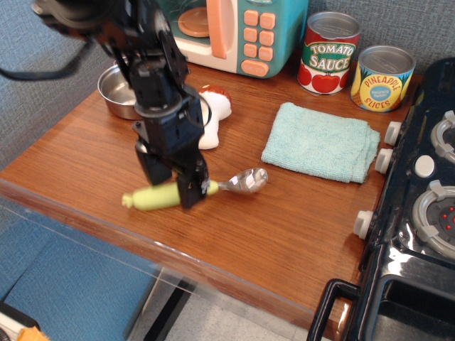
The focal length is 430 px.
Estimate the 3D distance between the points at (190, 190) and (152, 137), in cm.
5.9
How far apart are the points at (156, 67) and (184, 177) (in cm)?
9.8
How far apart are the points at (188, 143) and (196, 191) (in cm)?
4.8
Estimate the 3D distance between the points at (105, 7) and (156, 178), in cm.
21.7
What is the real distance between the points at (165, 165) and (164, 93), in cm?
11.2
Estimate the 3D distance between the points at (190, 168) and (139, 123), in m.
0.083
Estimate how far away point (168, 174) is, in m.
0.457
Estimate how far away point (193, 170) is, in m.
0.381
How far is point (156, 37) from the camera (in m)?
0.325
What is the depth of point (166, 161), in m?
0.412
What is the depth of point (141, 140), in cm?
43.0
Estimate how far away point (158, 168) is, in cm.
44.3
